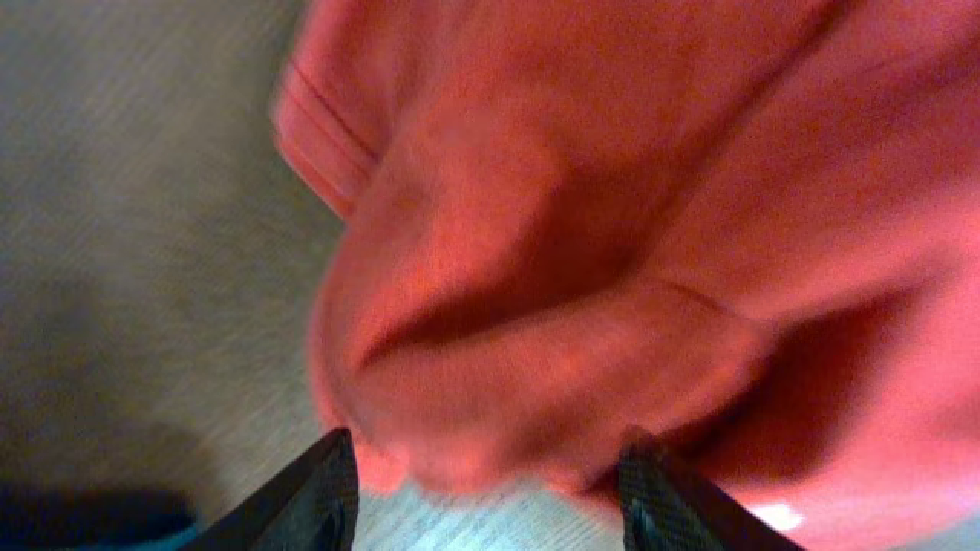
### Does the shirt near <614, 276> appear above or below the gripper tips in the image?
Above

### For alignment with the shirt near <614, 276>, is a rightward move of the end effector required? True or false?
True

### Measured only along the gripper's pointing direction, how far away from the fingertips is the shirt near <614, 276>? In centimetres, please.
About 6.0 centimetres

